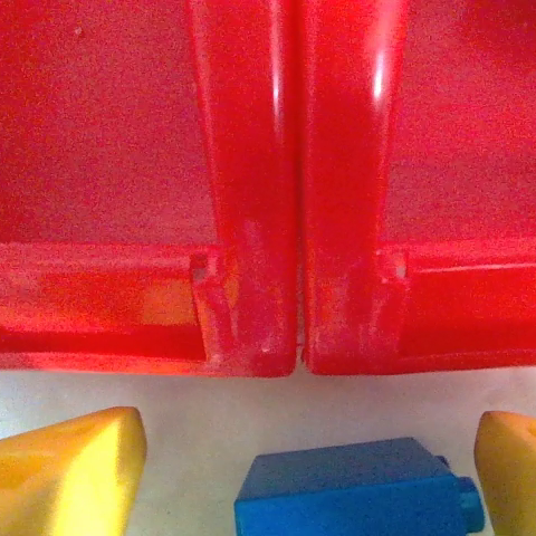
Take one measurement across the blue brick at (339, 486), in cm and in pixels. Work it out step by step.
Real size ≈ 4.3 cm
Endpoints: (241, 486), (475, 486)
Size in pixels = 475 - 241 = 234 px
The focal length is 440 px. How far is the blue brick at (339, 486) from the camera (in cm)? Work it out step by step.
Distance from the camera = focal length · real size / size in pixels = 440 · 4.3 / 234 = 8.1 cm
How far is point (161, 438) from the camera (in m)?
0.10
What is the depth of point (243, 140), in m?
0.05
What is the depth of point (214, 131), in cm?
4.8
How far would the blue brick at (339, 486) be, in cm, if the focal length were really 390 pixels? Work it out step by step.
Distance from the camera = focal length · real size / size in pixels = 390 · 4.3 / 234 = 7.2 cm
